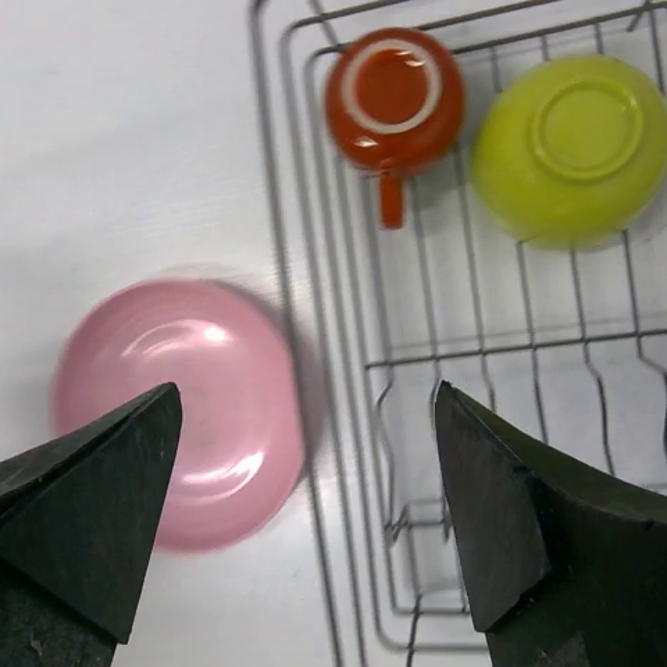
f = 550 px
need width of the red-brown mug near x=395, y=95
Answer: 78mm
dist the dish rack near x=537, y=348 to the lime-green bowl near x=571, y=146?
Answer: 134mm
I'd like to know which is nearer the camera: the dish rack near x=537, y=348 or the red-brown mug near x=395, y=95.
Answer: the red-brown mug
